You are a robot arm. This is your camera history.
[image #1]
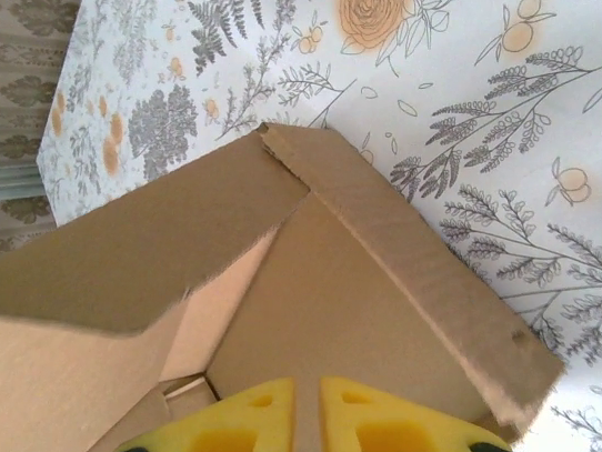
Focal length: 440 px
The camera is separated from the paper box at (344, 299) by 26 centimetres.
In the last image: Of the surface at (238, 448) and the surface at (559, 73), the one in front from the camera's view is the surface at (238, 448).
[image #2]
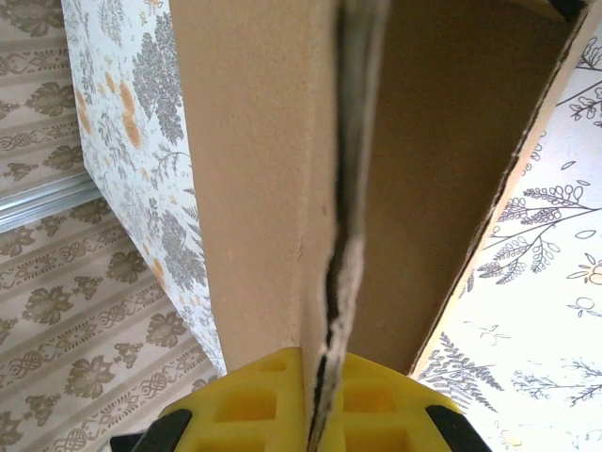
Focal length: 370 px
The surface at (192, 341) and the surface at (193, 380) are 7 centimetres apart.
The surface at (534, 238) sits 15 centimetres from the camera.
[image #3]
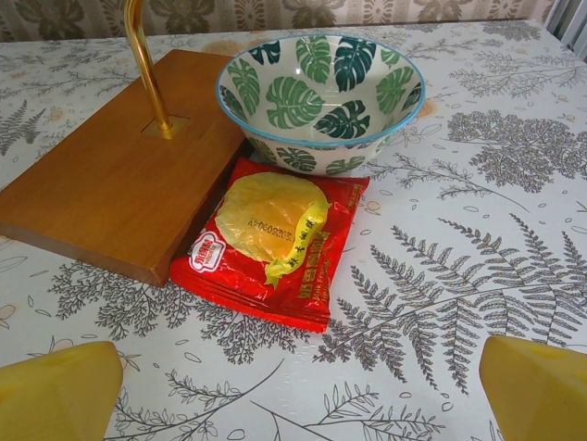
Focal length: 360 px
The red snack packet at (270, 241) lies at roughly 18 centimetres from the camera.
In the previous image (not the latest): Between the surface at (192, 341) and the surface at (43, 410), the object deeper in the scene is the surface at (192, 341).
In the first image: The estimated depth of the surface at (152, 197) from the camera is 15 centimetres.
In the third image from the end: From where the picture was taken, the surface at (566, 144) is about 17 centimetres away.
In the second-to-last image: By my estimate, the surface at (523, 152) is 14 centimetres from the camera.
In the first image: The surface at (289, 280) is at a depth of 29 centimetres.
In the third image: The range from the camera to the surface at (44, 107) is 31 centimetres.
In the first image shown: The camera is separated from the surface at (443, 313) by 16 centimetres.
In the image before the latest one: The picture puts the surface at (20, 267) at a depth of 62 centimetres.
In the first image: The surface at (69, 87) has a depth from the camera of 54 centimetres.
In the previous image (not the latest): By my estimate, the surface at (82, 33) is 40 centimetres from the camera.
